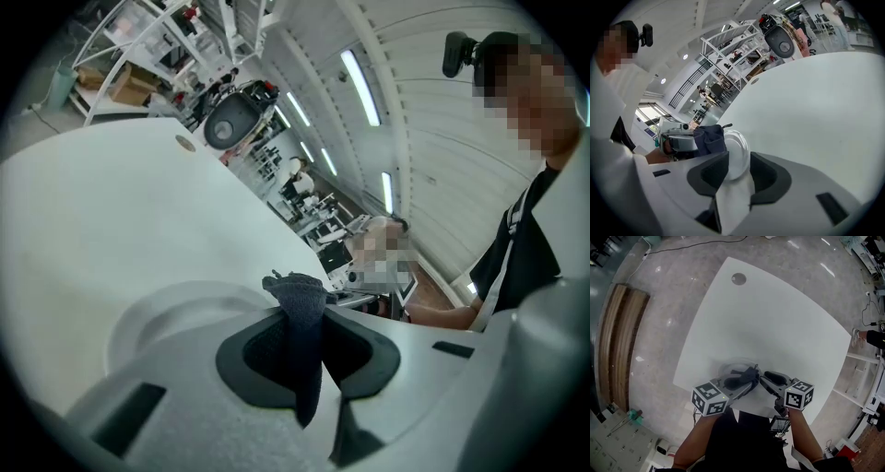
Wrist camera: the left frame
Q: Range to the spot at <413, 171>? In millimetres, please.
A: 2251 mm
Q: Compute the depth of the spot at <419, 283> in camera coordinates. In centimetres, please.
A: 311.1 cm
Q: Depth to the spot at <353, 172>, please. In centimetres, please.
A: 472.6 cm
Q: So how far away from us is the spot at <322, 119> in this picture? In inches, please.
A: 151.6 in
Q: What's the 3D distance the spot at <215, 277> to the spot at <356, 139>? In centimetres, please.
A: 460.1 cm
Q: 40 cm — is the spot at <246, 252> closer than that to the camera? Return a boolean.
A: true
